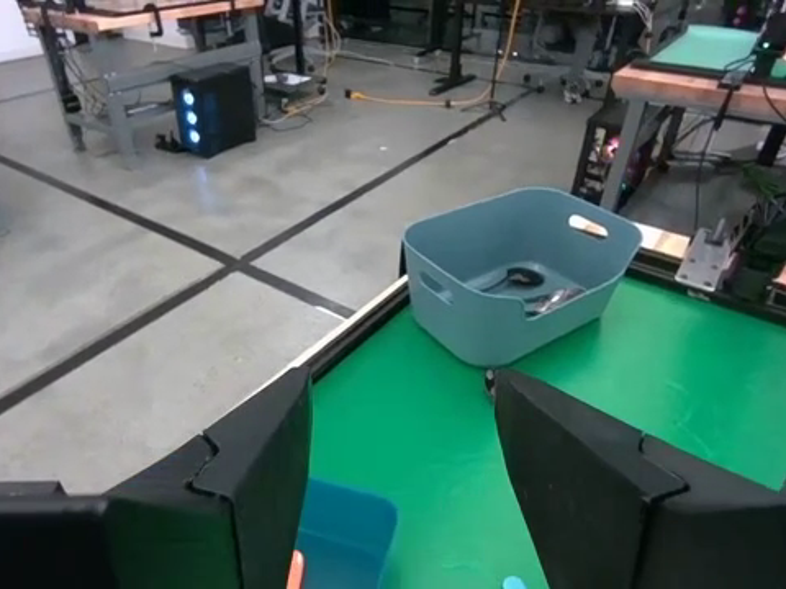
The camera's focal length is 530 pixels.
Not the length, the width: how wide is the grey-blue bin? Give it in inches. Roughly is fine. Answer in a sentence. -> Side to side, the width of the grey-blue bin is about 12 inches.
